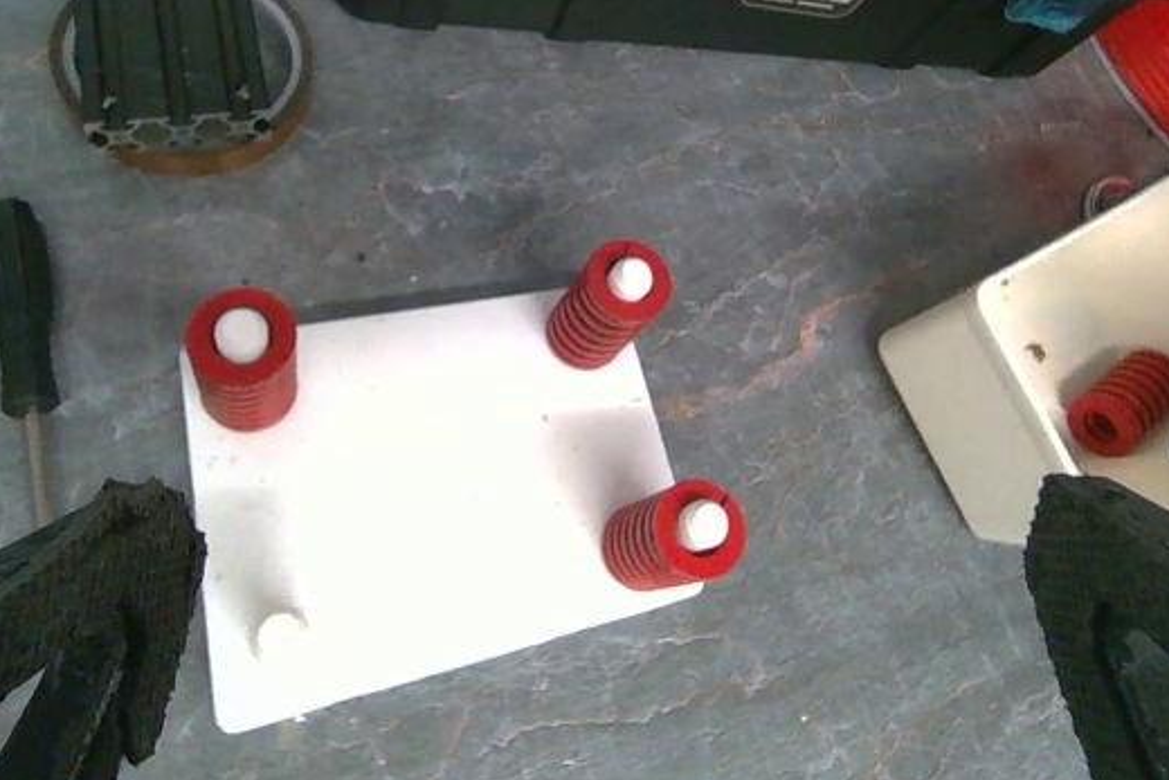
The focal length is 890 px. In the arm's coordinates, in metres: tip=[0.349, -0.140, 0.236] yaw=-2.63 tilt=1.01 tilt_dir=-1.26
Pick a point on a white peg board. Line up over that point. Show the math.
White peg board: pixel (432, 495)
Where the gripper would land: (460, 729)
Offset right in the image ≈ -0.018 m
Offset up in the image ≈ 0.068 m
Image right, in the arm's axes = (cos(yaw), sin(yaw)) = (cos(-2.63), sin(-2.63)) = (-0.872, -0.490)
Image up, in the arm's axes = (-sin(yaw), cos(yaw)) = (0.490, -0.872)
Move = offset right · image right + offset up · image up = -0.018 · (-0.872, -0.490) + 0.068 · (0.490, -0.872) = (0.049, -0.050) m
Target = tip + move = (0.349, -0.140) + (0.049, -0.050) = (0.398, -0.190) m
Length of the move = √(0.049² + (-0.050)²) = 0.070 m
Already lined up (within 0.02 m)? 0.070 ≥ 0.02, so no
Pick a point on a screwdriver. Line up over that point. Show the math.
Screwdriver: pixel (12, 259)
Where the gripper would land: (460, 729)
Offset right in the image ≈ -0.162 m
Offset up in the image ≈ 0.126 m
Image right, in the arm's axes = (cos(yaw), sin(yaw)) = (cos(-2.63), sin(-2.63)) = (-0.872, -0.490)
Image up, in the arm's axes = (-sin(yaw), cos(yaw)) = (0.490, -0.872)
Move = offset right · image right + offset up · image up = -0.162 · (-0.872, -0.490) + 0.126 · (0.490, -0.872) = (0.203, -0.030) m
Target = tip + move = (0.349, -0.140) + (0.203, -0.030) = (0.552, -0.170) m
Length of the move = √(0.203² + (-0.030)²) = 0.205 m
Already lined up (within 0.02 m)? 0.205 ≥ 0.02, so no
